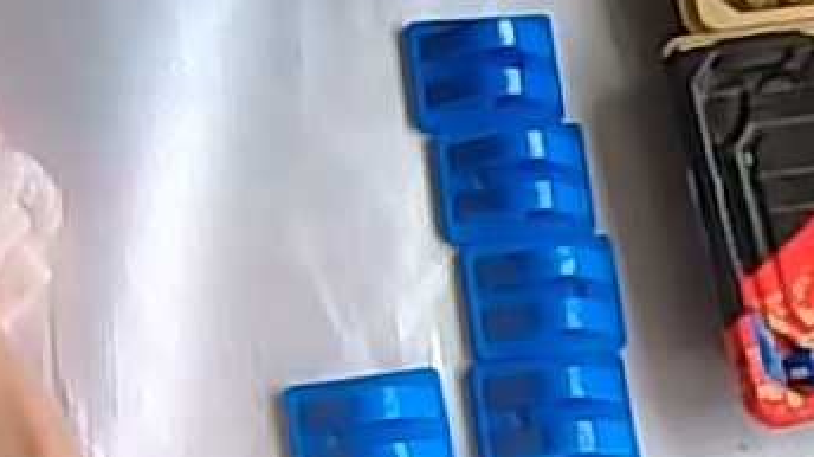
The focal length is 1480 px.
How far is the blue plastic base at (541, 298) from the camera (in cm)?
41.4
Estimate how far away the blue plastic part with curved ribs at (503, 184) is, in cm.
42.4
